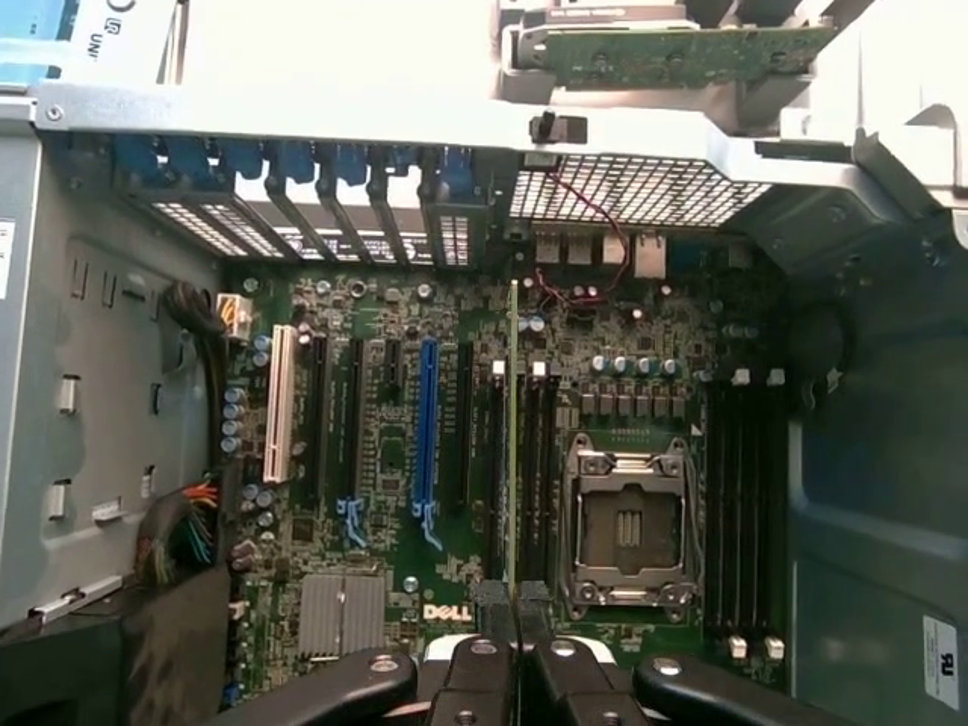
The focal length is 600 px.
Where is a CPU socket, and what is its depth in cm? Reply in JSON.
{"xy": [623, 499], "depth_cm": 33.6}
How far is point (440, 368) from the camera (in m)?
0.342
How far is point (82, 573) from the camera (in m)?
0.228
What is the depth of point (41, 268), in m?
0.201
